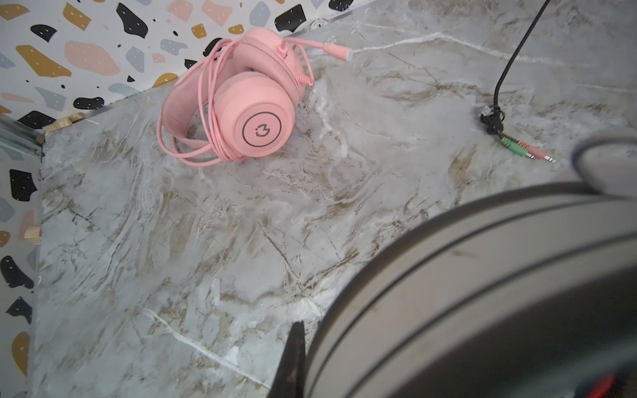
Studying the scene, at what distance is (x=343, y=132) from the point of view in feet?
1.11

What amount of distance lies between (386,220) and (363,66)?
24.4 cm

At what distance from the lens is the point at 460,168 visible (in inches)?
11.86

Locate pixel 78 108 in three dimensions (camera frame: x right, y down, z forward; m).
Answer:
(-0.445, -0.157, 0.413)

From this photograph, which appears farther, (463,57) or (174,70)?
(174,70)

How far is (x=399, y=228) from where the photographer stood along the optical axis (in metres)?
0.28

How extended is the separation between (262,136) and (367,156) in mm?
147

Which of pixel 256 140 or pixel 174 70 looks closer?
pixel 256 140

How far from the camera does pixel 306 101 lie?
0.36m

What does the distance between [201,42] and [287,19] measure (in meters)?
0.16

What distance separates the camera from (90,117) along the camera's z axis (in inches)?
16.49

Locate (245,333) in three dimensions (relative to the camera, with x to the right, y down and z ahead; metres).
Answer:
(-0.088, 0.150, 0.260)

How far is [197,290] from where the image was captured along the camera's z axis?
0.923ft

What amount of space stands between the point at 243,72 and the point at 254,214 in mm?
164

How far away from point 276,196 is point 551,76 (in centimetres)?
42.4

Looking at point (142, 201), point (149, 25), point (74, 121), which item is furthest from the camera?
point (74, 121)

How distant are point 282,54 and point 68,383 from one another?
1.505 ft

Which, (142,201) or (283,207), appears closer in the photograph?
(283,207)

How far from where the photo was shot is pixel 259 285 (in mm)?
276

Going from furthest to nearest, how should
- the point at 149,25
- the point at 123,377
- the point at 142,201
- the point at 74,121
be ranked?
the point at 74,121 > the point at 149,25 > the point at 142,201 > the point at 123,377

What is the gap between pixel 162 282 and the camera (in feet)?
0.95

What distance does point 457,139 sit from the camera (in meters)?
0.32

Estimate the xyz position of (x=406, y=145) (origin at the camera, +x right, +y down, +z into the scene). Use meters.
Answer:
(0.123, -0.069, 0.321)
